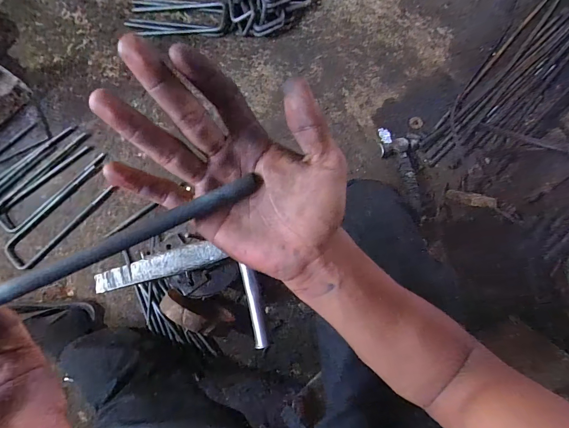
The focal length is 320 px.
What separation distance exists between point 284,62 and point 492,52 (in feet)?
2.245

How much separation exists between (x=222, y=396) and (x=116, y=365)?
0.293m

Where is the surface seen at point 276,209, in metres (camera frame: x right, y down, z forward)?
(-0.006, -0.003, 0.213)

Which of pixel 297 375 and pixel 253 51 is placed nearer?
pixel 297 375

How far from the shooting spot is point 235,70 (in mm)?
1081

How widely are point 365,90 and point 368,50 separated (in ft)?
0.528

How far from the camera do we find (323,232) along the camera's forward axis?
0.211 metres

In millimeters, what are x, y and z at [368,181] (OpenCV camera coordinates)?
(252, -97, 953)

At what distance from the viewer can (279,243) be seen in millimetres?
213

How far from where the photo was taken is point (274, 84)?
105.0 cm

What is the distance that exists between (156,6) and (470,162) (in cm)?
120.4

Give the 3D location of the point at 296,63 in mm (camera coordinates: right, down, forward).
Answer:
(39, -507, 1073)

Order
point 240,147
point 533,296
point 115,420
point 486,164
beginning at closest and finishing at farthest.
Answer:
point 240,147
point 115,420
point 533,296
point 486,164

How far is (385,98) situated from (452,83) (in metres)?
0.219

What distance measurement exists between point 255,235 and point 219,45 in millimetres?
1099

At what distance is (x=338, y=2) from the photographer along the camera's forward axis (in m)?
1.116

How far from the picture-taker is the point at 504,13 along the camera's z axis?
3.584 ft

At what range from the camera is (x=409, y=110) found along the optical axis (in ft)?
3.307

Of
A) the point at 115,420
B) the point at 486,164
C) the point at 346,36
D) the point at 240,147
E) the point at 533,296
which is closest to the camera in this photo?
the point at 240,147

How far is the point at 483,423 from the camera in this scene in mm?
235

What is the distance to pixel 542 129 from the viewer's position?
35.76 inches

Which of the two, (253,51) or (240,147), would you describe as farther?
(253,51)

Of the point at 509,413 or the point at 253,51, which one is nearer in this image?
the point at 509,413
